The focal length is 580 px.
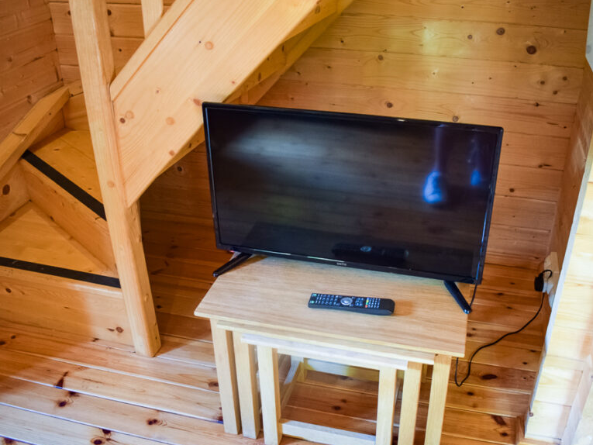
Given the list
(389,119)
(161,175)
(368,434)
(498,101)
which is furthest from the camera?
(161,175)

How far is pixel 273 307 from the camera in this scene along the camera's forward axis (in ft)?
5.75

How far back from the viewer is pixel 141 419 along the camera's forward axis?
2.08m

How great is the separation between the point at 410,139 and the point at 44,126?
1.90 metres

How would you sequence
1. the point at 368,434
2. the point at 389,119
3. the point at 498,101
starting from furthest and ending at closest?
the point at 498,101 → the point at 368,434 → the point at 389,119

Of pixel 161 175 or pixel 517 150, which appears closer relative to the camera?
pixel 517 150

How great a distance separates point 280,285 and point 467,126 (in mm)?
755

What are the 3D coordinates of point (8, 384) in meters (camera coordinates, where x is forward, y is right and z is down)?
(2.25, -1.07, 0.60)

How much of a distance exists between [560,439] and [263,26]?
159cm

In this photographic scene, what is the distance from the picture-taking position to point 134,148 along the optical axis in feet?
6.39

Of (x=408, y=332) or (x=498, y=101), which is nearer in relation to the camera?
(x=408, y=332)

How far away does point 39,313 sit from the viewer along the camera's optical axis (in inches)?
98.0

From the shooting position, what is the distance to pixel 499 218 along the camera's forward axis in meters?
2.68

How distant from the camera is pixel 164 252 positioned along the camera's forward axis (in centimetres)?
299

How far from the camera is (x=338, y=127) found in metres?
1.66

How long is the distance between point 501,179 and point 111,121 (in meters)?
1.67

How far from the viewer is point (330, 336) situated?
1.68 m

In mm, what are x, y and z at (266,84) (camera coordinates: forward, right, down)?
(2581, -132, -612)

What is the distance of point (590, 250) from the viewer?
151 centimetres

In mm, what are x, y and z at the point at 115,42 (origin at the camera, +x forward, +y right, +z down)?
(2710, -821, -823)

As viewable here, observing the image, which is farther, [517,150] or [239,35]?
[517,150]

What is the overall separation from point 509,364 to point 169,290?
1.51 metres

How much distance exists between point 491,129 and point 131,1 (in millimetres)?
1777
